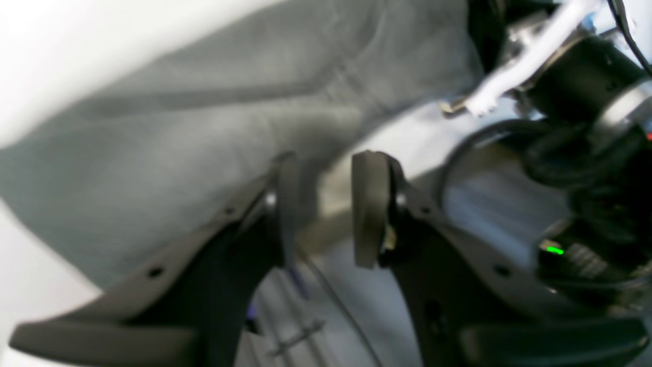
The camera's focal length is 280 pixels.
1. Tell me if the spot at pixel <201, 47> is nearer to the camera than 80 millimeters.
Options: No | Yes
No
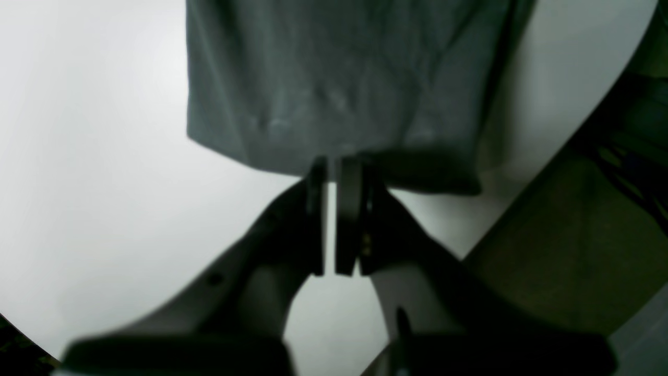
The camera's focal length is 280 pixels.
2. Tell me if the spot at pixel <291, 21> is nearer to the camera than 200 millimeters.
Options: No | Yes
Yes
